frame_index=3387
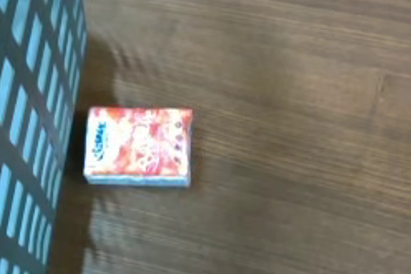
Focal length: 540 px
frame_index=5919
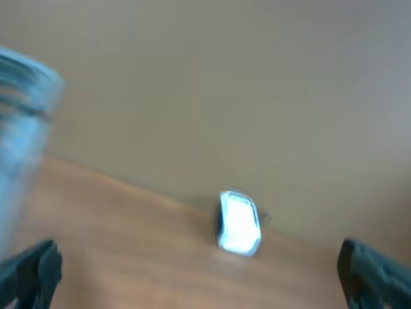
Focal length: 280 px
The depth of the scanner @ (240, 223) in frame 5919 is 63.9 centimetres.
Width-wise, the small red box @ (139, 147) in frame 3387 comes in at 7.4 centimetres.
